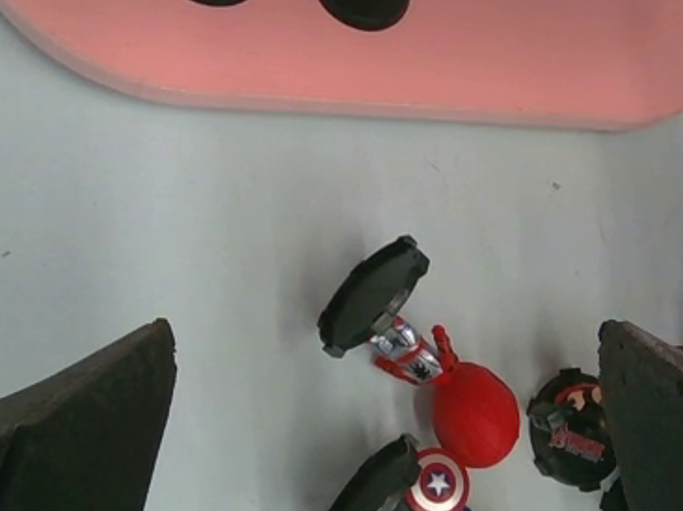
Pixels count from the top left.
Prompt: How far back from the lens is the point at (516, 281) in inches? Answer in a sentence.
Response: I'd estimate 14.0 in.

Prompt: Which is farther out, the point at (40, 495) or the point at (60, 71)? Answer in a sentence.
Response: The point at (60, 71) is more distant.

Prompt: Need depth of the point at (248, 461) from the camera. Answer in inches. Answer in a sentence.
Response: It's about 11.6 in away.

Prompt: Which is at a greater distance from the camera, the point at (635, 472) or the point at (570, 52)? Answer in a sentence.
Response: The point at (570, 52) is further away.

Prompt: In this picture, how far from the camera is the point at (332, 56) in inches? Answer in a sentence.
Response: I'd estimate 12.3 in.

